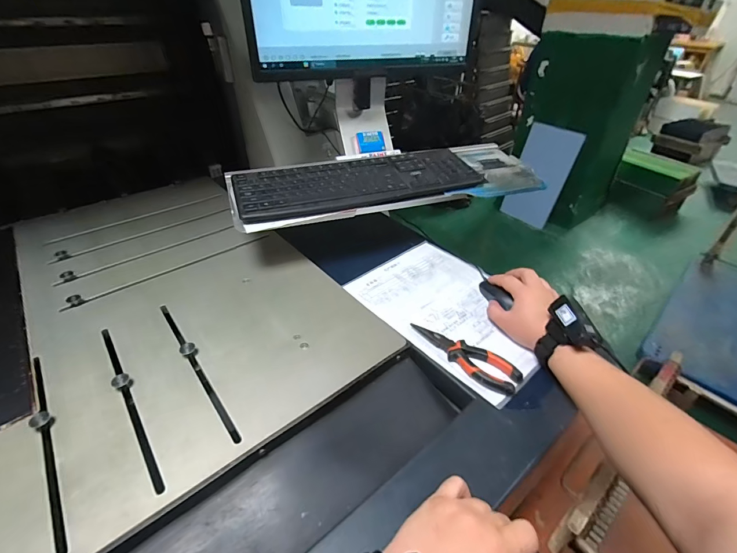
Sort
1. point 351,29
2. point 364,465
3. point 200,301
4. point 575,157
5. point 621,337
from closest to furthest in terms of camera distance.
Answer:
point 364,465
point 200,301
point 351,29
point 621,337
point 575,157

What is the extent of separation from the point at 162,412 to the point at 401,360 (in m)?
0.297

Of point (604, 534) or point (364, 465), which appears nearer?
point (364, 465)

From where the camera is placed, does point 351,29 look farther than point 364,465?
Yes

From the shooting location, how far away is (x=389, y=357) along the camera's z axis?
1.583 ft

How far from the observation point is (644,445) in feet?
1.079

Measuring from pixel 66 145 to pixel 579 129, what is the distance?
8.721 ft

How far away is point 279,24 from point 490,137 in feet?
7.609

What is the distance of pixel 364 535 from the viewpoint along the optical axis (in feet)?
1.079

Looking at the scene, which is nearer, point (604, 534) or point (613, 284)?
point (604, 534)

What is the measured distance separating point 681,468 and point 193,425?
18.30 inches

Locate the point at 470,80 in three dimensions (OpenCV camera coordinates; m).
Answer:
(0.684, -1.308, 2.428)

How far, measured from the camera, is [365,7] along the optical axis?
2.067 ft

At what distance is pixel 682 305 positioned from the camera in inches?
59.85

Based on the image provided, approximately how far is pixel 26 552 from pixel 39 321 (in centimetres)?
33.3

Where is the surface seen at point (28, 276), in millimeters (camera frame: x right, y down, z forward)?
(-561, 0, 598)

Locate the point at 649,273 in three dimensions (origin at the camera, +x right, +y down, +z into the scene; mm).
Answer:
(1624, -18, 2100)

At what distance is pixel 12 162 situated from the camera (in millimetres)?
1264

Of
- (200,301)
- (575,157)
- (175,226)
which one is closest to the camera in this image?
(200,301)

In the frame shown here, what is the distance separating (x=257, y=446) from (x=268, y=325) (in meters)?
0.171

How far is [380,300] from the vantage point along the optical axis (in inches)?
22.97

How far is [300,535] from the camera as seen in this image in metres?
0.358

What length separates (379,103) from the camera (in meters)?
0.788
